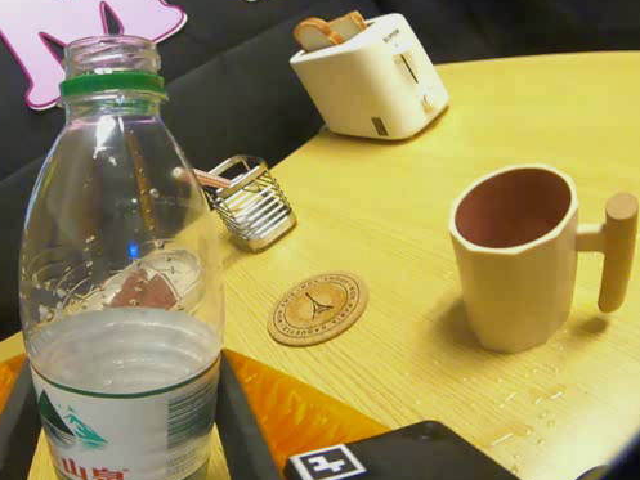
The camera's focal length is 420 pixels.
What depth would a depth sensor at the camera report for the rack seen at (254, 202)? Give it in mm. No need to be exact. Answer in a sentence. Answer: The photo places the rack seen at (254, 202) at a depth of 491 mm.
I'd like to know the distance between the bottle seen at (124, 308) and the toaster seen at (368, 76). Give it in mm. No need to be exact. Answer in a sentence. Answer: As the crow flies, the bottle seen at (124, 308) to the toaster seen at (368, 76) is 512 mm.
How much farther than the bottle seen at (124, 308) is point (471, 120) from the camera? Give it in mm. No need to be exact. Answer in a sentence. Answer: The extra depth of point (471, 120) over the bottle seen at (124, 308) is 486 mm.
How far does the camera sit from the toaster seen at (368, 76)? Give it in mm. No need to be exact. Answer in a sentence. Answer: From where the picture was taken, the toaster seen at (368, 76) is about 519 mm away.
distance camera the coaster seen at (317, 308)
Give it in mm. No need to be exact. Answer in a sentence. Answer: In camera coordinates, the coaster seen at (317, 308) has a depth of 376 mm.
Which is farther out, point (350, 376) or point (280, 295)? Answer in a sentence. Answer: Of point (350, 376) and point (280, 295), the more remote from the camera is point (280, 295).
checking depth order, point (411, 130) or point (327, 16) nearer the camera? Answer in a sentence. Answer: Between point (327, 16) and point (411, 130), the nearer to the camera turns out to be point (411, 130).
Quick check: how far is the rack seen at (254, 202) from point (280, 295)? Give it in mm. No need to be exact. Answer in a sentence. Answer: The segment joining the rack seen at (254, 202) and point (280, 295) has a length of 139 mm.
